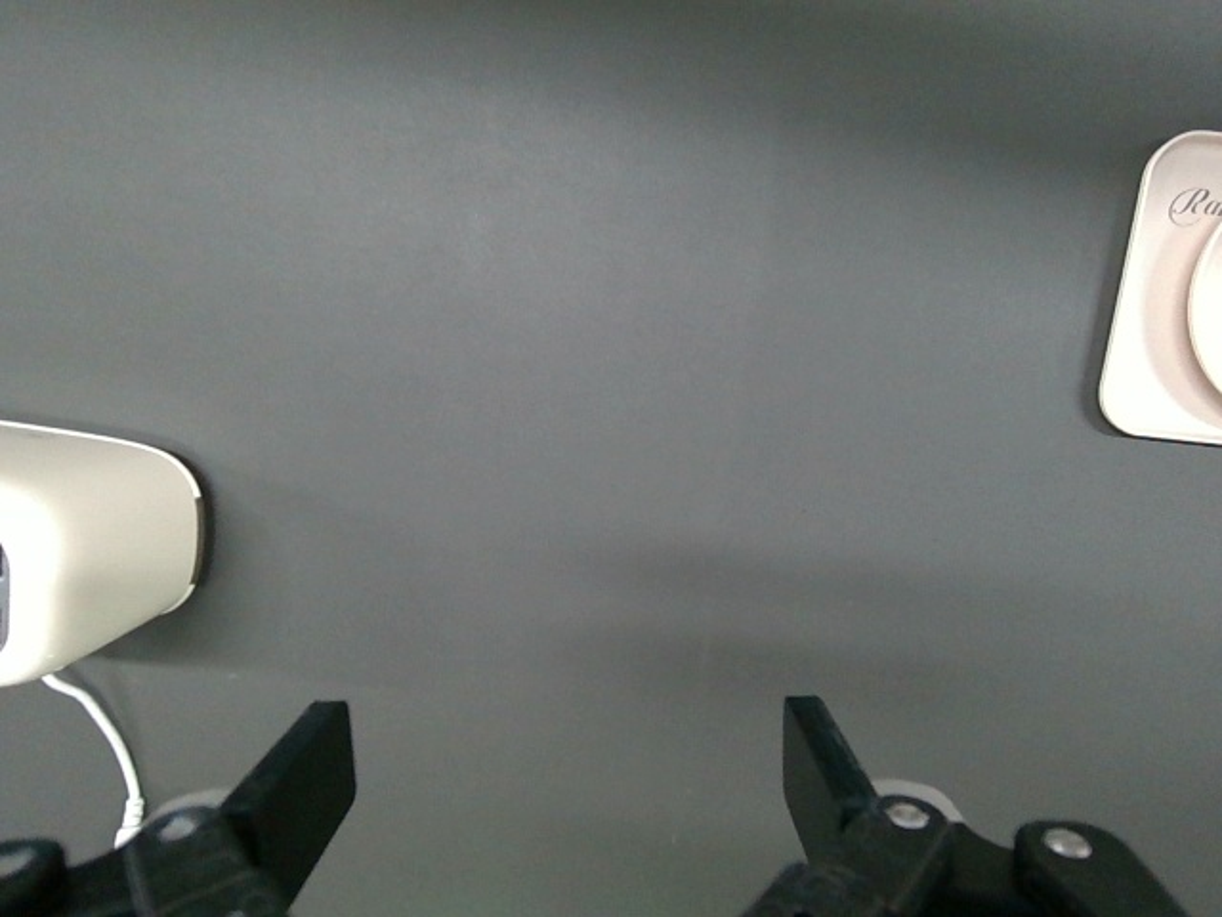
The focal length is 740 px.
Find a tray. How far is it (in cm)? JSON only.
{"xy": [1144, 308], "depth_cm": 54.9}
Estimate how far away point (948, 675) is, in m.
0.599
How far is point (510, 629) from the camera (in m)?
0.594
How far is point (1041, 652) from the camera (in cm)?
59.5
